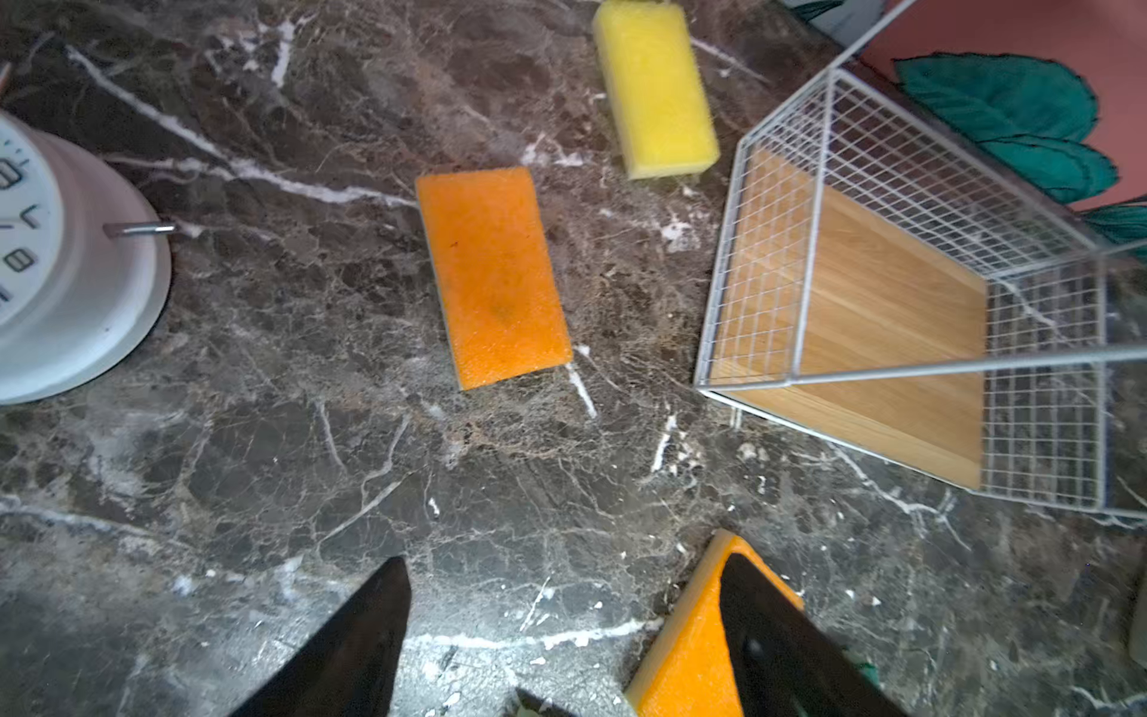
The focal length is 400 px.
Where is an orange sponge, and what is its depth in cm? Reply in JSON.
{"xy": [508, 332], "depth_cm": 23.2}
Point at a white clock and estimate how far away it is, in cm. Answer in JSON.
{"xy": [85, 279], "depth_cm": 16.1}
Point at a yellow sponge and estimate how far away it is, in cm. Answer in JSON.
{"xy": [663, 118], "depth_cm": 28.6}
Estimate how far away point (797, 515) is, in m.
0.305
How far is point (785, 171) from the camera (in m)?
0.327
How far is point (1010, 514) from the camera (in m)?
0.381
